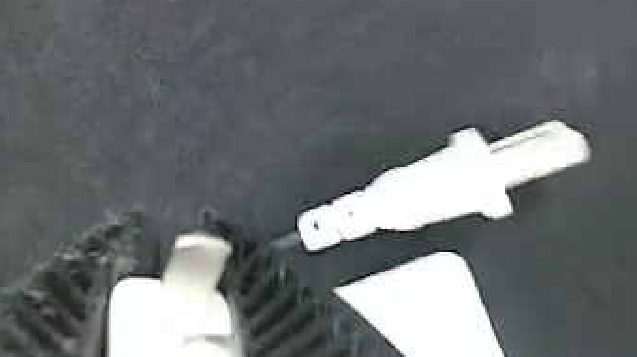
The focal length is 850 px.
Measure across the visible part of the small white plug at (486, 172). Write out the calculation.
Actual size ≈ 5.4 cm
Opposite edges: (336, 200), (589, 154)
Apparent size = √((589 - 336)² + (200 - 154)²) = 257 px
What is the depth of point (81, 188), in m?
0.172
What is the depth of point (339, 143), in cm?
17.2
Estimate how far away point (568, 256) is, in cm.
18.0
